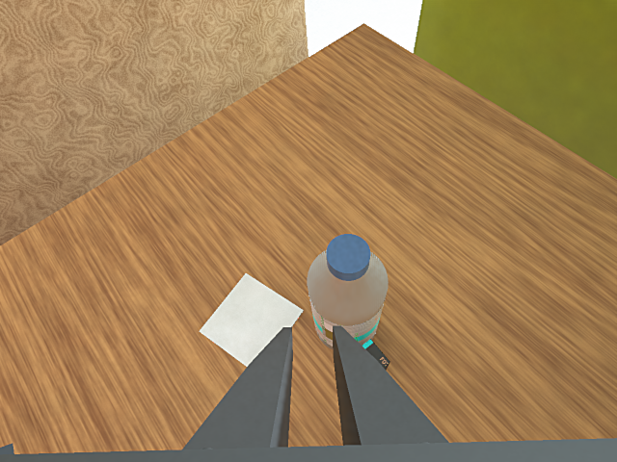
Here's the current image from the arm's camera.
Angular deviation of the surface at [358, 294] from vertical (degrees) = 31
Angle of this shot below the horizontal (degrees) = 60
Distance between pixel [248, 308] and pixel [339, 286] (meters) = 0.167
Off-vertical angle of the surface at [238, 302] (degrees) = 90
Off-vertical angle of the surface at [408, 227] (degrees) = 90
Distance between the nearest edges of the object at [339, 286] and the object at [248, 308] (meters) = 0.013
